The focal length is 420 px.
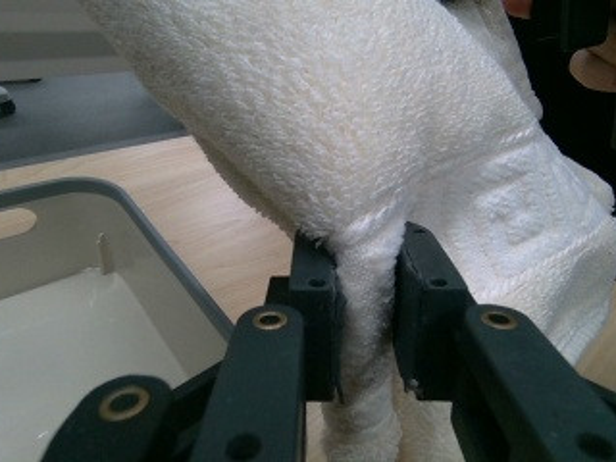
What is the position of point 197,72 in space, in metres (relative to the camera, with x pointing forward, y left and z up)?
(0.074, 0.019, 0.028)

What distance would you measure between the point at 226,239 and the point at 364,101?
349mm

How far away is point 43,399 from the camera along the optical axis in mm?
268

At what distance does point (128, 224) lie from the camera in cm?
30.7

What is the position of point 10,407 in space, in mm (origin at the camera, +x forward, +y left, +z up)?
(261, 184, -109)

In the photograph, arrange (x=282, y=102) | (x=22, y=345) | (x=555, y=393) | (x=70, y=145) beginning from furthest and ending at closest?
(x=70, y=145) > (x=22, y=345) > (x=282, y=102) > (x=555, y=393)

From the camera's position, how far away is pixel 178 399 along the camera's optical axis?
2.44 inches

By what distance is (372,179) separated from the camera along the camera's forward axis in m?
0.084

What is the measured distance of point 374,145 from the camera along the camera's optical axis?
0.084 m

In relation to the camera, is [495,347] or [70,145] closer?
[495,347]

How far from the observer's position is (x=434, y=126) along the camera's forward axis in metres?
0.096

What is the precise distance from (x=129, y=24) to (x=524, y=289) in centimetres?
11.8

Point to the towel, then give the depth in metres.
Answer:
(372,126), 0.084 metres

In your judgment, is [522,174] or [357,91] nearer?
[357,91]

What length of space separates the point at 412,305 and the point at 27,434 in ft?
0.907

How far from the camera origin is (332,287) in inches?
2.96

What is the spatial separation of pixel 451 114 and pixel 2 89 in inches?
77.19

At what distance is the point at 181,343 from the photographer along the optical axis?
28.5 centimetres
